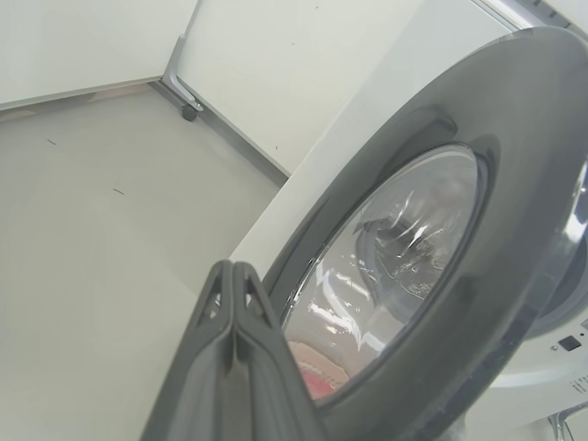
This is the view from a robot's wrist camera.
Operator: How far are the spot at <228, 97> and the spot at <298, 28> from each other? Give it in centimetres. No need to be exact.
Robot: 31
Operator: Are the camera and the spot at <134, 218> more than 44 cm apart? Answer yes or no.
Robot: yes
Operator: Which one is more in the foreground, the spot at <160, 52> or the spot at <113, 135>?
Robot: spot at <113, 135>
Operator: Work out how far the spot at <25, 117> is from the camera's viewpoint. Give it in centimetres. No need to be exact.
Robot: 80
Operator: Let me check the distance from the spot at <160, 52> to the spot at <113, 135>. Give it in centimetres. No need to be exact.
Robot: 35
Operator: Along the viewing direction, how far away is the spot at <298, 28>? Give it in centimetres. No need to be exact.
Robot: 104
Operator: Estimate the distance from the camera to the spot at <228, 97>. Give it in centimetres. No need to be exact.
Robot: 120
